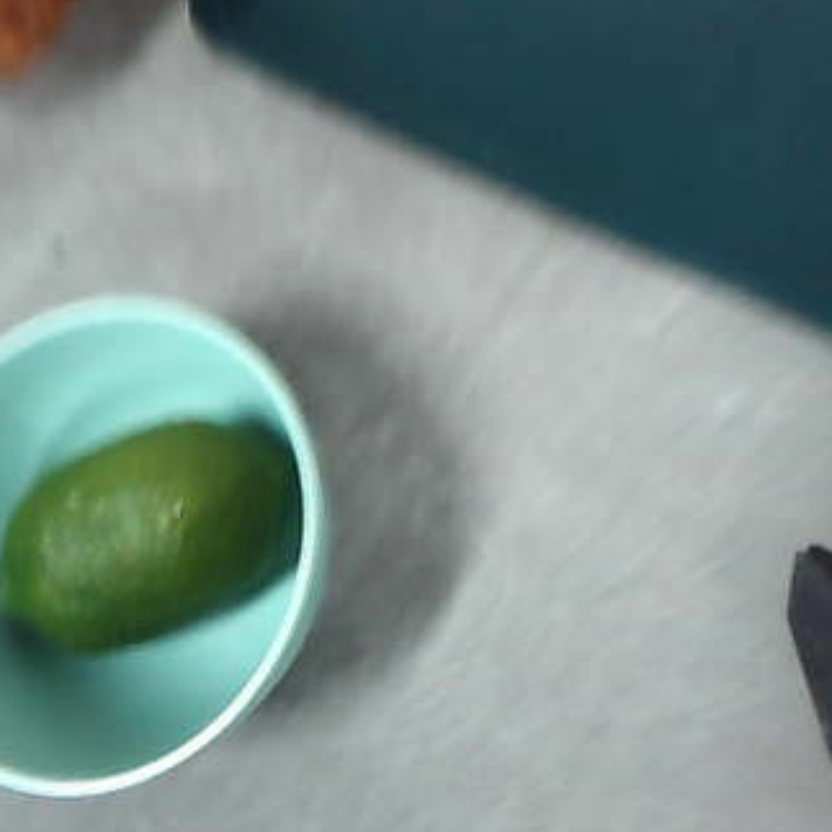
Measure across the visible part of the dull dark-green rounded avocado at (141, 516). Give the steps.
Physical size ≈ 5.1 cm
Endpoints: (111, 440), (185, 627)
Size in pixels = √((185 − 111)² + (627 − 440)²) = 201 px
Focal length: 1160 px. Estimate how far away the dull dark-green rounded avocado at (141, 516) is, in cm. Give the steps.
Distance = focal length × physical size ÷ size in pixels = 1160 × 5.1 ÷ 201 = 29.4 cm
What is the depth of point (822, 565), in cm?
11.5
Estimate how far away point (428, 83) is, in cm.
36.2
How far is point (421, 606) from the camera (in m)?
0.31
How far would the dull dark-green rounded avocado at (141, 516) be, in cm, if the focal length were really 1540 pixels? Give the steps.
Distance = focal length × physical size ÷ size in pixels = 1540 × 5.1 ÷ 201 = 39.1 cm
